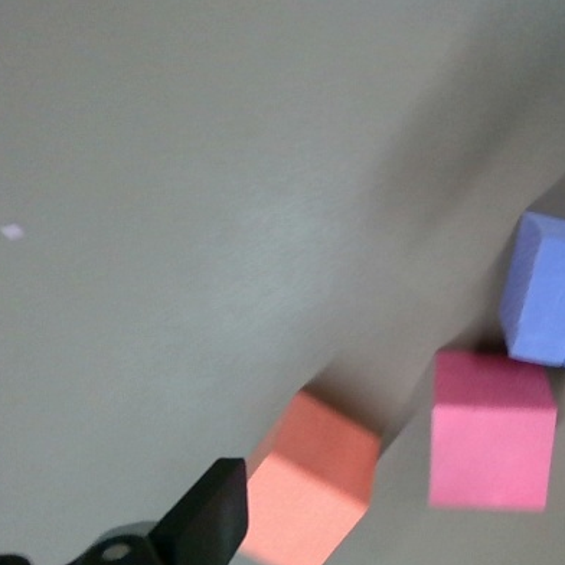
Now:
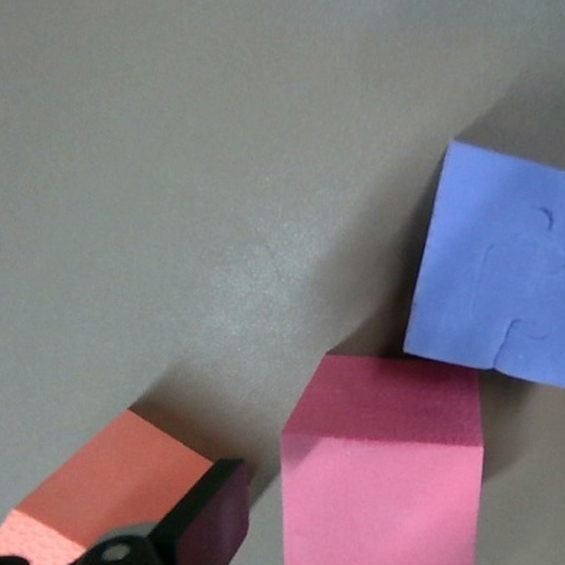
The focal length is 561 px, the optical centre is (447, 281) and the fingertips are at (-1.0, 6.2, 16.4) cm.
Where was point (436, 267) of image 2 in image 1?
[532, 305]
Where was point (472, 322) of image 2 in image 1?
[551, 337]
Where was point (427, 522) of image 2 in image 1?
[522, 457]
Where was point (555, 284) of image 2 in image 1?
out of view
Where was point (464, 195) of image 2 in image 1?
[550, 263]
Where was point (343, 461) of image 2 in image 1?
[467, 421]
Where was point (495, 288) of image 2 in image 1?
out of view
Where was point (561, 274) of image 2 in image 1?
out of view
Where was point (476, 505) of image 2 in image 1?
[550, 446]
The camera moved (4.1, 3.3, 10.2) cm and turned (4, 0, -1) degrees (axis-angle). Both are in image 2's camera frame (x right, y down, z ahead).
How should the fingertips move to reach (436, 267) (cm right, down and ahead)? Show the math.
In image 1: (532, 305)
Lens distortion: small
Without the rotation = (532, 305) rotated by (-4, 0, 1) degrees = (532, 346)
Shift in x = 532 − 436 = 96 px
Pixels from centre = 532 − 447 = 85 px
Depth = (focal length × move right − pixels from centre × move ahead) ÷ shift = (561 × 4.1 − 85 × 10.2) ÷ 96 = (2300.1 − 867) ÷ 96 = 1433.1 ÷ 96 = 14.9 cm
Right of the camera = (x − centre x) × depth ÷ focal length = (436 − 447) × 14.9 ÷ 561 = -0.3 cm
Down from the camera = (y − centre y) × depth ÷ focal length = (267 − 281) × 14.9 ÷ 561 = -0.4 cm
Offset = (right, down, depth) − fingertips = (-0.3, -0.4, 14.9) − (-1.0, 6.2, 16.4) = (0.7, -6.6, -1.5) cm
Would the fingertips close on that exact spot? no
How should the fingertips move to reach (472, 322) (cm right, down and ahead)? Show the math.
In image 1: (551, 337)
Lens distortion: small
Without the rotation = (551, 337) rotated by (-4, 0, 1) degrees = (551, 379)
Shift in x = 551 − 472 = 79 px
Pixels from centre = 551 − 447 = 104 px
Depth = (focal length × move right − pixels from centre × move ahead) ÷ shift = (561 × 4.1 − 104 × 10.2) ÷ 79 = (2300.1 − 1060.8) ÷ 79 = 1239.3 ÷ 79 = 15.7 cm
Right of the camera = (x − centre x) × depth ÷ focal length = (472 − 447) × 15.7 ÷ 561 = 0.7 cm
Down from the camera = (y − centre y) × depth ÷ focal length = (322 − 281) × 15.7 ÷ 561 = 1.1 cm
Offset = (right, down, depth) − fingertips = (0.7, 1.1, 15.7) − (-1.0, 6.2, 16.4) = (1.7, -5.1, -0.7) cm
Would the fingertips close on that exact spot? no
